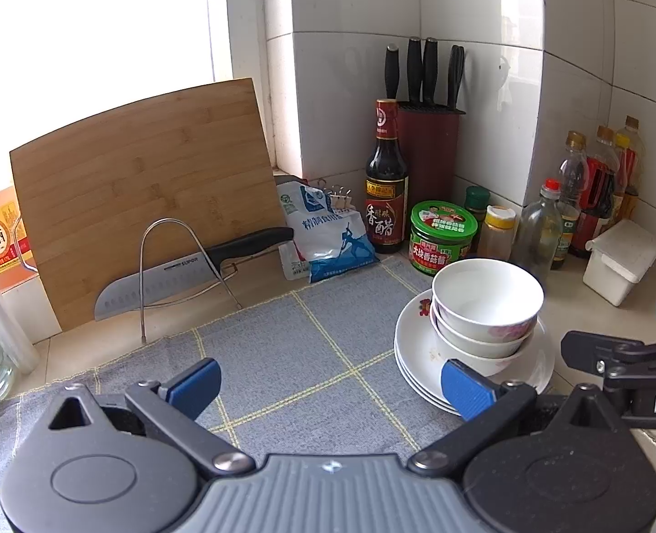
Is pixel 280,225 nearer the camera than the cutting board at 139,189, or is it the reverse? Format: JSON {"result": "cutting board at 139,189"}
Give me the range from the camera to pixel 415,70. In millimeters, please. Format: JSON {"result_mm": 477}
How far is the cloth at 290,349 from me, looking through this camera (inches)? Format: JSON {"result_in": 15.3}
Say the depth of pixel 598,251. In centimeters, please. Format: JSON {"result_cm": 40.9}
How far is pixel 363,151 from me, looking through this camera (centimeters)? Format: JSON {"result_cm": 56.7}
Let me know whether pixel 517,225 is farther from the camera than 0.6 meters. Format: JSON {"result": false}
